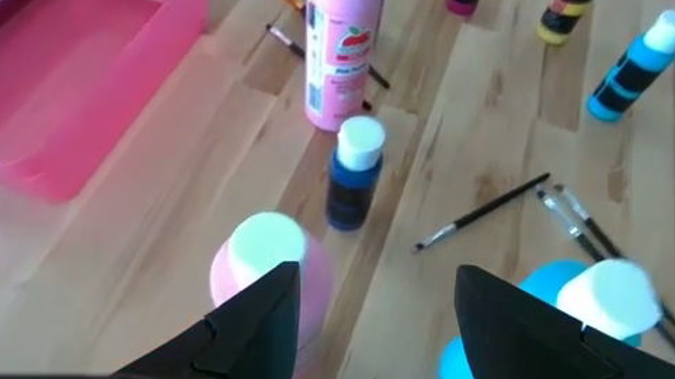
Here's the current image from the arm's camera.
Question: The tiny blue bottle at (651, 52) sits on which side of the fingers, left or right?
(A) right
(B) left
Answer: (A) right

Question: In this wrist-cam shot, is the white cap at (608, 296) on the left or the right side of the fingers?
(A) left
(B) right
Answer: (B) right

Question: Per the end effector's camera, does it need to go up or down to point at the white cap at (608, 296)?
(A) up
(B) down
Answer: (B) down

Question: Along the gripper's pointing direction, how far is the fingertip plane from the white cap at (608, 296)?
(A) 17.6 inches
(B) 3.8 inches
(C) 8.2 inches
(D) 1.8 inches
Answer: (D) 1.8 inches

